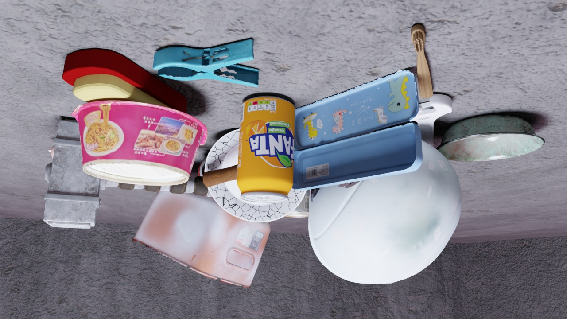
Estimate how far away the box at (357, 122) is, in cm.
53.9
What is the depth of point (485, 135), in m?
0.640
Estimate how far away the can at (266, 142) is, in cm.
58.0
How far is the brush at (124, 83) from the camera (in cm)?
53.7
